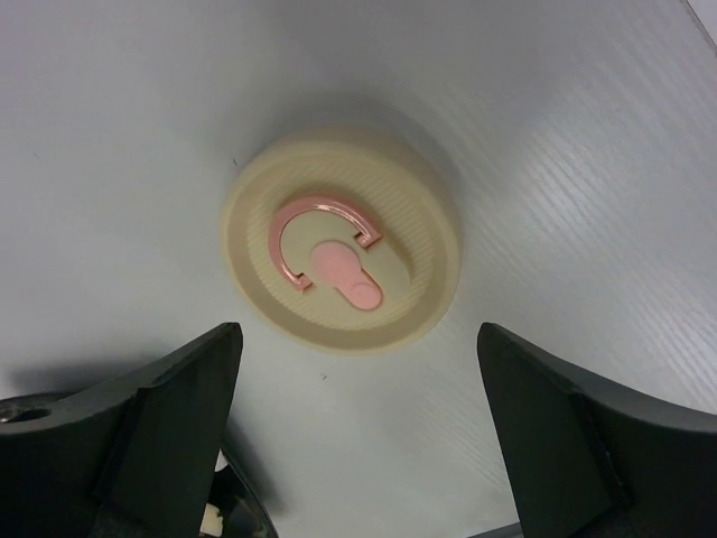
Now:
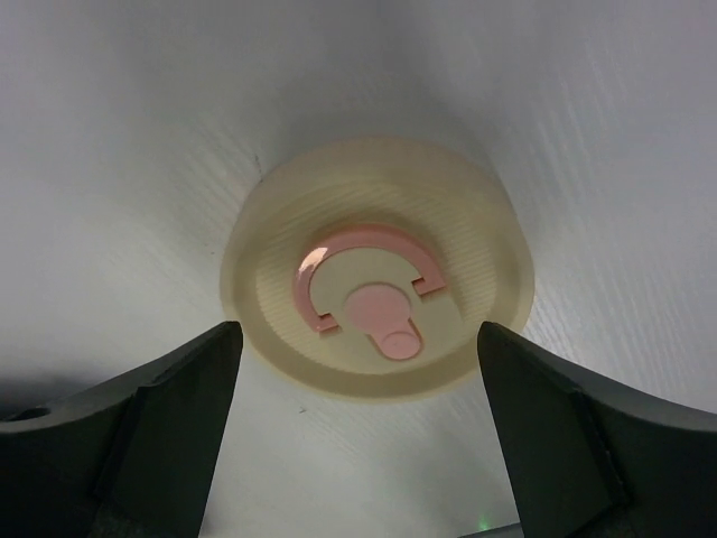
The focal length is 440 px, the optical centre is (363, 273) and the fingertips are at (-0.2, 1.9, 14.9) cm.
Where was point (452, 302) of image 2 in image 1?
[391, 250]
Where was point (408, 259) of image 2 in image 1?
[347, 218]
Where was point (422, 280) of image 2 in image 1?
[362, 234]
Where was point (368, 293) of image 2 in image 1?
[323, 250]
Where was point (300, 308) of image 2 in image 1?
[281, 271]
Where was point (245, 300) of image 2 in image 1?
[244, 271]
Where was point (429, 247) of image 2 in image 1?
[363, 206]
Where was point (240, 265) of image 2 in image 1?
[230, 243]
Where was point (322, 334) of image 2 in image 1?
[303, 292]
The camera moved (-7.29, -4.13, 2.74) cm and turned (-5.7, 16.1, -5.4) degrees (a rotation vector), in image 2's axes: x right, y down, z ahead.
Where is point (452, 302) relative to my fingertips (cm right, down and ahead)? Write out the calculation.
Same point in image 1: (391, 250)
Lens distortion: small
Corrected for the turn = (391, 250) rotated by (5.7, -16.1, 5.4) degrees = (270, 201)
Disparity in x = 270 - 452 = -182 px
Pixels from centre = 270 - 363 = -93 px
Depth = (focal length * move right - pixels from centre * move ahead) / disparity = (440 * (-7.29) - (-93) * 2.74) / (-182) = (-3207.6 - (-254.82)) / (-182) = -2952.78 / (-182) = 16.2 cm
Right of the camera = (x - centre x) * depth / focal length = (452 - 363) * 16.2 / 440 = 3.3 cm
Down from the camera = (y - centre y) * depth / focal length = (302 - 273) * 16.2 / 440 = 1.1 cm
Offset = (right, down, depth) - fingertips = (3.3, 1.1, 16.2) - (-0.2, 1.9, 14.9) = (3.5, -0.8, 1.3) cm
Between the fingers? no
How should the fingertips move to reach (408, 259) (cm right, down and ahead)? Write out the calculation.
Same point in image 1: (347, 218)
Lens distortion: small
Corrected for the turn = (347, 218) rotated by (5.7, -16.1, 5.4) degrees = (225, 161)
Disparity in x = 225 - 408 = -183 px
Pixels from centre = 225 - 363 = -138 px
Depth = (focal length * move right - pixels from centre * move ahead) / disparity = (440 * (-7.29) - (-138) * 2.74) / (-183) = (-3207.6 - (-378.12)) / (-183) = -2829.48 / (-183) = 15.5 cm
Right of the camera = (x - centre x) * depth / focal length = (408 - 363) * 15.5 / 440 = 1.6 cm
Down from the camera = (y - centre y) * depth / focal length = (259 - 273) * 15.5 / 440 = -0.5 cm
Offset = (right, down, depth) - fingertips = (1.6, -0.5, 15.5) - (-0.2, 1.9, 14.9) = (1.8, -2.4, 0.6) cm
Between the fingers? no
